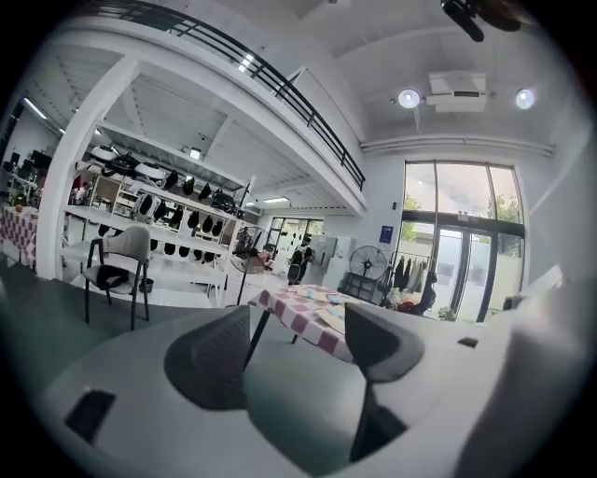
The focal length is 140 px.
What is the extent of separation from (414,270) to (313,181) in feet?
9.574

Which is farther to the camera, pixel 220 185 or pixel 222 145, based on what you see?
pixel 222 145

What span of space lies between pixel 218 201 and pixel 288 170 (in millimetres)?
1988

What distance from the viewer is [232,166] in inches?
124.08

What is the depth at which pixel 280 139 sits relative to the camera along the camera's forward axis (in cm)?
168.0

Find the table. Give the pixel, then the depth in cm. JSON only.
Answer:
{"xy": [303, 314], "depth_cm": 55.7}

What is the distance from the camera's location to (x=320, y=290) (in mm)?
1005

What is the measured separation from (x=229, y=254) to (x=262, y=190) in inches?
123.67

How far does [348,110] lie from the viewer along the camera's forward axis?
304.5 centimetres

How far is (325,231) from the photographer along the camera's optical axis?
4.697 metres

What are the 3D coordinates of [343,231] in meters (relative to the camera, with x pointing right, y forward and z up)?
(1.370, 4.209, 0.181)

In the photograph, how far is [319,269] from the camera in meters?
3.960

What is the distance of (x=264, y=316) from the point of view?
0.782m

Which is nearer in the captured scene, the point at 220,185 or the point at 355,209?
the point at 220,185

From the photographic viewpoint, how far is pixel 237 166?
3.125m

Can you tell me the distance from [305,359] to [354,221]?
12.248 ft

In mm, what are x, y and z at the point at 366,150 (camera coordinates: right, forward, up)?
(2222, 3981, 2896)

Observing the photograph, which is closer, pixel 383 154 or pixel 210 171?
pixel 210 171
